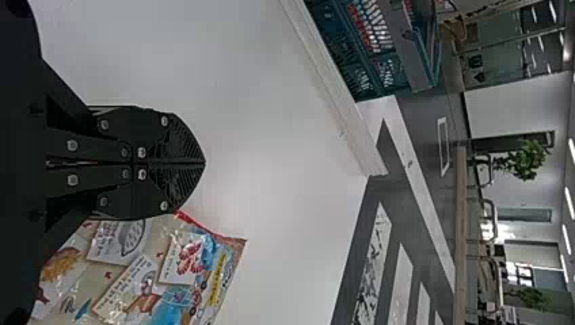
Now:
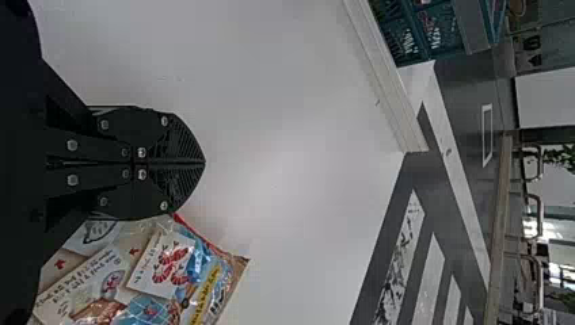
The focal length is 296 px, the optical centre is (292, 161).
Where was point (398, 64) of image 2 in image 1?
[356, 99]
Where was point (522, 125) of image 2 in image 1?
[474, 135]
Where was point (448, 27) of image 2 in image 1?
[396, 71]
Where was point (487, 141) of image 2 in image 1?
[444, 152]
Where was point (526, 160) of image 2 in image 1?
[479, 167]
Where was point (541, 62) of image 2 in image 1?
[485, 79]
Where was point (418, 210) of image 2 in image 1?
[385, 221]
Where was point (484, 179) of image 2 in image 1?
[444, 187]
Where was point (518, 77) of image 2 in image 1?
[467, 92]
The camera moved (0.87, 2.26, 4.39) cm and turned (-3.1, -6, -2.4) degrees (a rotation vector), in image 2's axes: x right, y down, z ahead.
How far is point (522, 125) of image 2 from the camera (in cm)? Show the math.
Same point in image 1: (474, 135)
Lens distortion: small
With the camera's turn undone = (474, 135) rotated by (3.1, 6, 2.4) degrees = (522, 125)
Shift in x = 522 - 522 = 0 px, too small to triangulate
Depth by eye ≈ 891.5 cm
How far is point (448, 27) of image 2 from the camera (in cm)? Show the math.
Same point in image 1: (396, 71)
Lens distortion: small
With the camera's turn undone = (396, 71) rotated by (3.1, 6, 2.4) degrees = (439, 54)
Shift in y = 54 - 27 = 27 px
Pixels from centre = 54 - 161 = -107 px
Depth = (focal length × move down - pixels from centre × move ahead) / shift = (296 × 2.26 - (-107) × 4.39) / 27 = (668.96 - (-469.73)) / 27 = 1138.69 / 27 = 42.2 cm
